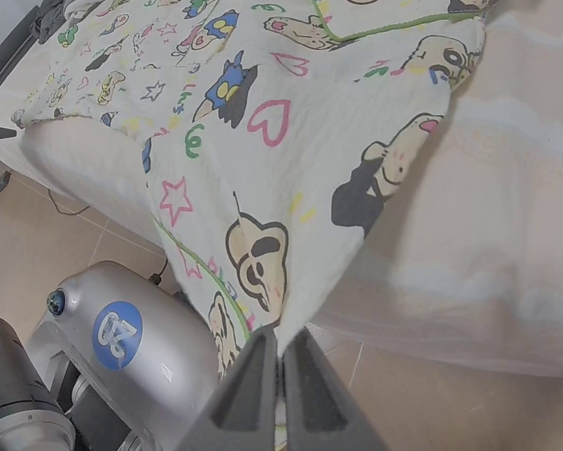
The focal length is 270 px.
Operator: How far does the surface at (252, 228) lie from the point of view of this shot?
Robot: Around 10 centimeters.
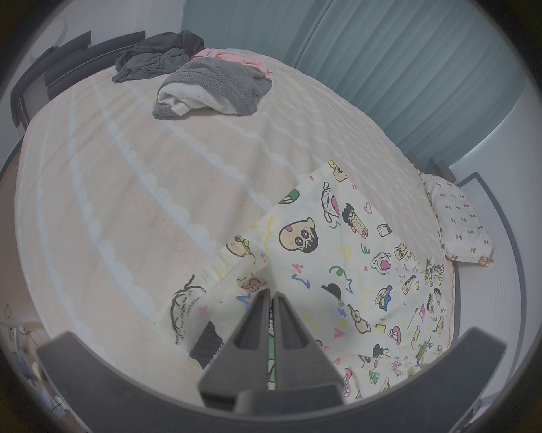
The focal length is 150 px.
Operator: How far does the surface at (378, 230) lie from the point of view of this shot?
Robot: Around 22 centimeters.
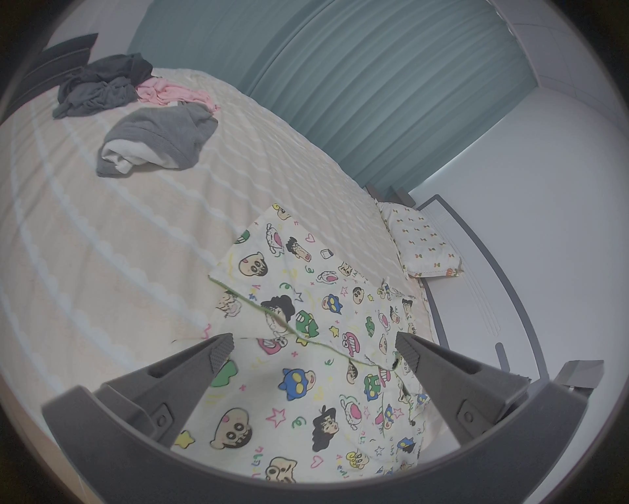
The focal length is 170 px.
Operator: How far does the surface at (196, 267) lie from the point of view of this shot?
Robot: Around 19 centimeters.
